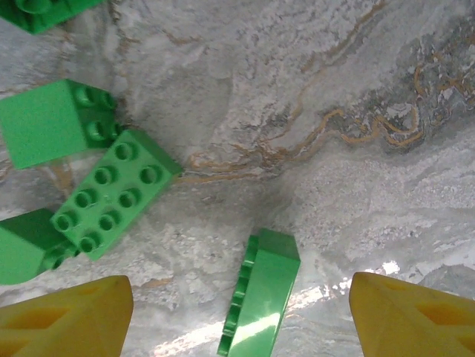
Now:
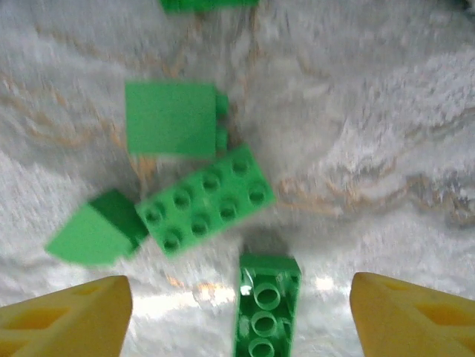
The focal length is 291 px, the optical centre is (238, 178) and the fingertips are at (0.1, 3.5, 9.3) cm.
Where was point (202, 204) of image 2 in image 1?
[105, 200]
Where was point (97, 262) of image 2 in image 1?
[23, 279]
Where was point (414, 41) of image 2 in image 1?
out of view
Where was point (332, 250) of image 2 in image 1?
[266, 214]
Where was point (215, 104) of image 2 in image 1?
[72, 97]
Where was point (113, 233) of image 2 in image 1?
[29, 247]
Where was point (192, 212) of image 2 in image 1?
[99, 211]
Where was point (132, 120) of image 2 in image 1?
[10, 135]
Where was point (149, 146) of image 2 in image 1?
[32, 155]
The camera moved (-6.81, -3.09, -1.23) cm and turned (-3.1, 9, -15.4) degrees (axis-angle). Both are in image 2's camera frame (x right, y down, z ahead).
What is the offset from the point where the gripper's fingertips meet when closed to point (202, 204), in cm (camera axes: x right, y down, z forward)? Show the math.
In image 1: (105, 200)
Lens distortion: small
Without the rotation = (105, 200) rotated by (3.1, -9, 15.4) degrees = (46, 140)
Disparity in x = 46 − 202 = -156 px
Pixels from centre = 46 − 238 = -192 px
Depth = (focal length × move right − pixels from centre × move ahead) ÷ disparity = (291 × (-6.81) − (-192) × (-1.23)) ÷ (-156) = (-1981.71 − 236.16) ÷ (-156) = -2217.87 ÷ (-156) = 14.2 cm
Right of the camera = (x − centre x) × depth ÷ focal length = (202 − 238) × 14.2 ÷ 291 = -1.8 cm
Down from the camera = (y − centre y) × depth ÷ focal length = (204 − 178) × 14.2 ÷ 291 = 1.3 cm
From the fingertips = (right, down, depth) − fingertips = (-1.8, 1.3, 14.2) − (0.1, 3.5, 9.3) = (-1.9, -2.2, 4.9) cm
Between the fingers? no
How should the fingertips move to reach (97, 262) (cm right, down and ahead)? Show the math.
In image 1: (23, 279)
Lens distortion: small
Without the rotation = (23, 279) rotated by (3.1, -9, 15.4) degrees = (-75, 200)
Disparity in x = -75 − 97 = -172 px
Pixels from centre = -75 − 238 = -313 px
Depth = (focal length × move right − pixels from centre × move ahead) ÷ disparity = (291 × (-6.81) − (-313) × (-1.23)) ÷ (-172) = (-1981.71 − 384.99) ÷ (-172) = -2366.7 ÷ (-172) = 13.8 cm
Right of the camera = (x − centre x) × depth ÷ focal length = (97 − 238) × 13.8 ÷ 291 = -6.7 cm
Down from the camera = (y − centre y) × depth ÷ focal length = (262 − 178) × 13.8 ÷ 291 = 4.0 cm
From the fingertips = (right, down, depth) − fingertips = (-6.7, 4.0, 13.8) − (0.1, 3.5, 9.3) = (-6.8, 0.5, 4.5) cm
Between the fingers? no
